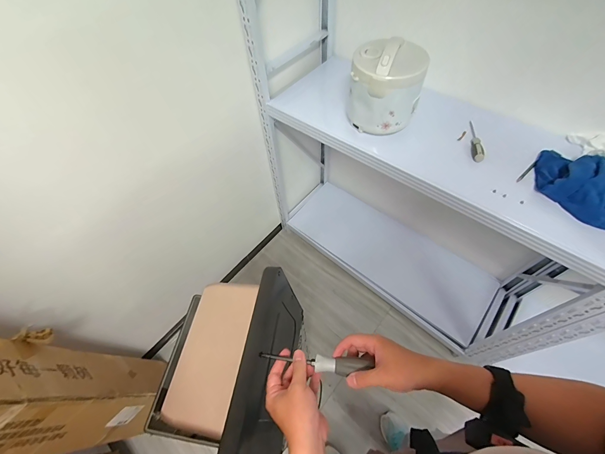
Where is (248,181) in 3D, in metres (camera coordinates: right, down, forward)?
(-0.307, -0.259, 1.610)

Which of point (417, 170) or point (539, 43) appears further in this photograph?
point (417, 170)

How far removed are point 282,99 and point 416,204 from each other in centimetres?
87.2

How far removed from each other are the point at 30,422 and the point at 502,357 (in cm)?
150.7

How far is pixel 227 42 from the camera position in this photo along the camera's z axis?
1.148 m

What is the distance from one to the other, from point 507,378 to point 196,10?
1365mm

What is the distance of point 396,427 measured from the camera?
3.973 feet

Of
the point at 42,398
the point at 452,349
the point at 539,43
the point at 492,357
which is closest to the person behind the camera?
the point at 42,398

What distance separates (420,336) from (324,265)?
0.640m

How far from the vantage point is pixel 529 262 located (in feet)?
4.151

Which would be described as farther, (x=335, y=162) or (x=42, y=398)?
(x=335, y=162)

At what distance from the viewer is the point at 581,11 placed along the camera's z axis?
54.3 centimetres

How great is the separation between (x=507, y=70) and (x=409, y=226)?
0.943 m

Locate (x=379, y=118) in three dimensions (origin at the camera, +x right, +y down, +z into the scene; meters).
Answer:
(0.230, -0.323, 0.849)

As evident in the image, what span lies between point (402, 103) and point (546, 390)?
0.719m

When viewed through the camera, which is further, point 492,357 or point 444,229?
point 444,229

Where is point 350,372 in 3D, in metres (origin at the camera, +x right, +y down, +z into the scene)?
(0.075, 0.225, 0.443)

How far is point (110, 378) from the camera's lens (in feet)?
3.052

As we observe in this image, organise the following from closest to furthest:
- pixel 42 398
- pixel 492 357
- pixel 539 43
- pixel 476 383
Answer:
pixel 476 383, pixel 42 398, pixel 539 43, pixel 492 357

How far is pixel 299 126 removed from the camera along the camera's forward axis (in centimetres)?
102.4

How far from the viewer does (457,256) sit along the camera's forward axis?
1554 mm

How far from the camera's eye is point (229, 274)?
1.734m

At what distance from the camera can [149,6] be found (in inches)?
39.71
